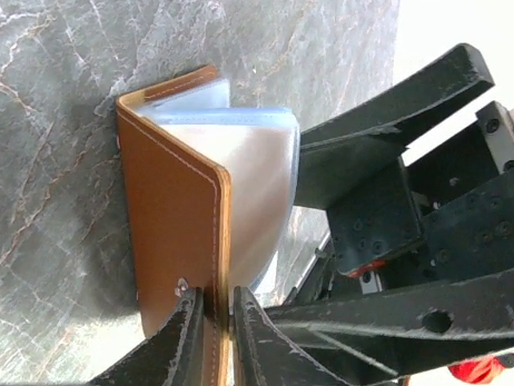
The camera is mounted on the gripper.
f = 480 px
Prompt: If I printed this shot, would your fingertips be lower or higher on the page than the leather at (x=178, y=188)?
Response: The fingertips are lower in the shot.

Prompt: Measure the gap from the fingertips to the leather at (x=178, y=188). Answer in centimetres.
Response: 3.5 cm in a straight line.

